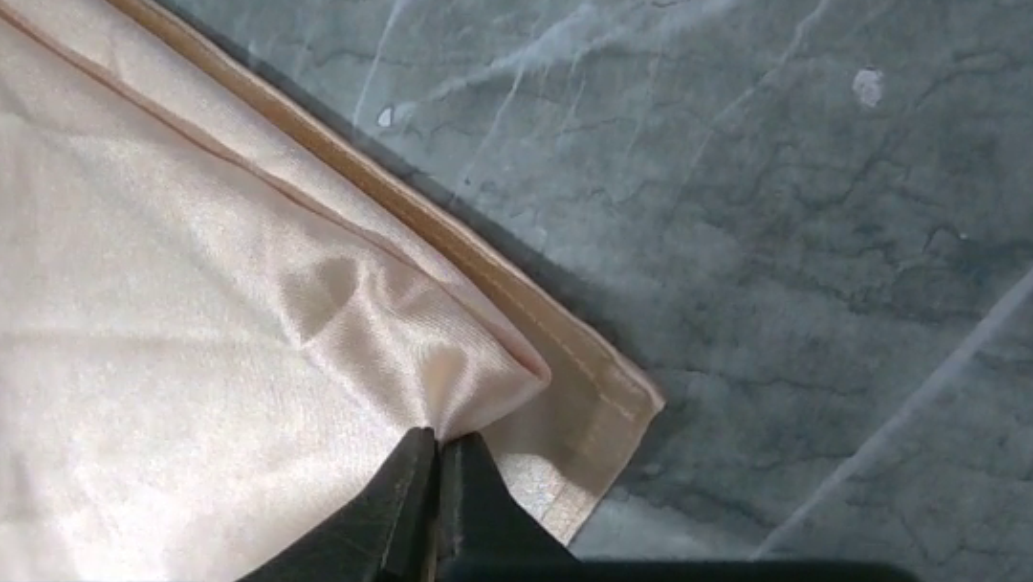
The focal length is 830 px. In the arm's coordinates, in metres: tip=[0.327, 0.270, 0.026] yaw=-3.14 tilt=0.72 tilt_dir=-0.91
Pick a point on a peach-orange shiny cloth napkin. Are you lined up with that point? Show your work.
Peach-orange shiny cloth napkin: pixel (88, 318)
Spot straight below the gripper: (479, 421)
Offset right in the picture ≈ -0.105 m
Offset up in the picture ≈ 0.007 m
Picture right, in the arm's axes = (cos(yaw), sin(yaw)) = (cos(-3.14), sin(-3.14)) = (-1.000, -0.002)
Picture up, in the arm's axes = (-sin(yaw), cos(yaw)) = (0.002, -1.000)
Move = offset right × picture right + offset up × picture up = -0.105 × (-1.000, -0.002) + 0.007 × (0.002, -1.000) = (0.105, -0.007) m
Goal = tip + move = (0.327, 0.270) + (0.105, -0.007) = (0.432, 0.263) m
Distance to move = √(0.105² + (-0.007)²) = 0.105 m
Lined up (within 0.02 m)? 0.105 ≥ 0.02, so no
